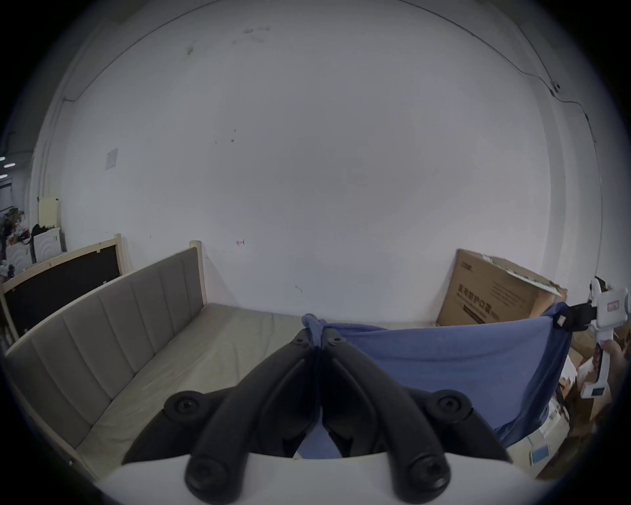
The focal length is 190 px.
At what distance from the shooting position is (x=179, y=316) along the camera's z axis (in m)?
0.73

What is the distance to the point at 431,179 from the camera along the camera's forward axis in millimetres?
833

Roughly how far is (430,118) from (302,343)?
3.995 ft

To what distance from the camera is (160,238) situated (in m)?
0.95

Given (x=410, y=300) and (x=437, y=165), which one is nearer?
(x=437, y=165)

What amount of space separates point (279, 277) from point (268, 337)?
0.33 m

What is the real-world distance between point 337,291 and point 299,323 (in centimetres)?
27.0

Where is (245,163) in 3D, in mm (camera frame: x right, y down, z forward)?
(-358, -458, 841)

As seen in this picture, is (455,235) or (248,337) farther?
(455,235)

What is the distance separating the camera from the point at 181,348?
1.993 ft

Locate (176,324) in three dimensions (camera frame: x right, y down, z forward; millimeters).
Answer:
(-677, 346, 704)

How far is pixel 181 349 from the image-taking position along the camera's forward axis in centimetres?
60.2

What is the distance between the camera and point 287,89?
73.1 cm

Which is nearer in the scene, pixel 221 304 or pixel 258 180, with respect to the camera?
pixel 258 180

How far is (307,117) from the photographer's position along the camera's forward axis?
0.78 m

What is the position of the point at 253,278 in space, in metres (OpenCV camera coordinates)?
(-0.346, 0.140, 0.993)

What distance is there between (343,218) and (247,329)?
73.3cm

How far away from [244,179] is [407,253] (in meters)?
0.95

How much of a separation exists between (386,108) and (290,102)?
50.1 cm

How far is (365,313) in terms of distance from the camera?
1029 mm

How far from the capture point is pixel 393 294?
3.276 ft
